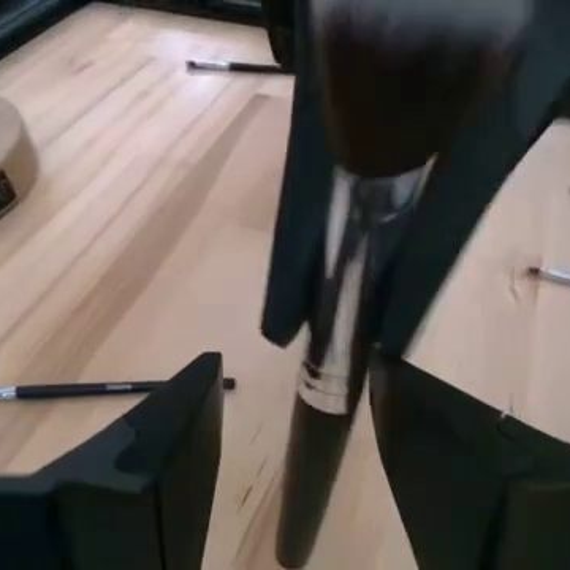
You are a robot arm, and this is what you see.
Q1. Determine how far the end effector tips are from the ferrule located at (352, 262). Use meters.
A1. About 0.039 metres

